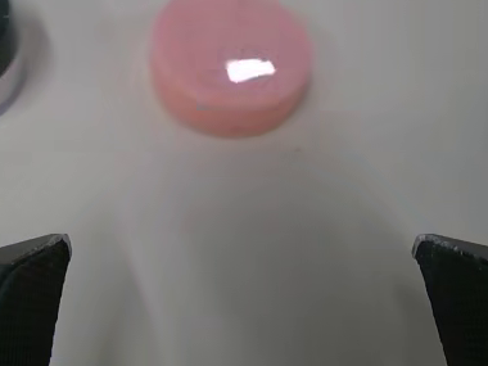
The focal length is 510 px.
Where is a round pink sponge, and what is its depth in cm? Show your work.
Position in the image: (229, 49)
Edge pixels: (150, 61), (311, 61)
Size in pixels = 311 − 150 = 161 px
True size ≈ 5.7 cm
Distance from the camera = focal length × true size / size in pixels = 510 × 5.7 / 161 = 18.1 cm
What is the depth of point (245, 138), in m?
0.19
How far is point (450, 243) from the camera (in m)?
0.09
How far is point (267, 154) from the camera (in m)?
0.18
